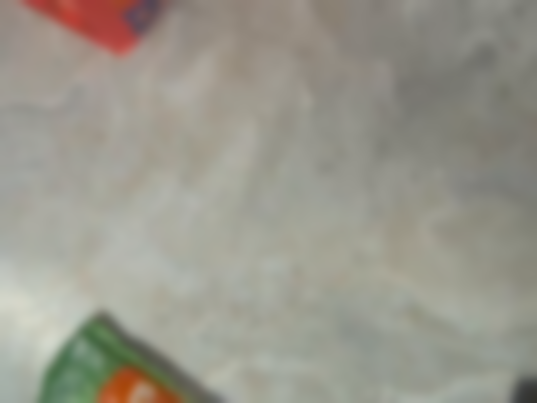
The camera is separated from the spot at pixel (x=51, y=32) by 28.7 cm.
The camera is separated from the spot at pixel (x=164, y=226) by 28.5 cm.
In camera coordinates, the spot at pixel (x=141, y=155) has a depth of 28.5 cm.
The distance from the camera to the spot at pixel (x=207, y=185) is 28.3 cm.
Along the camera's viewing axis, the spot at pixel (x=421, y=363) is 27.8 cm out.
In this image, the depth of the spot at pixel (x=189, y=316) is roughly 28.5 cm.
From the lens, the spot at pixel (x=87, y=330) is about 28.1 cm away.
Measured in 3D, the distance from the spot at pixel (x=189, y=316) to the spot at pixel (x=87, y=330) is 5.0 cm.
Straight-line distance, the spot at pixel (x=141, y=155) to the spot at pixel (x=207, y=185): 3.8 cm.
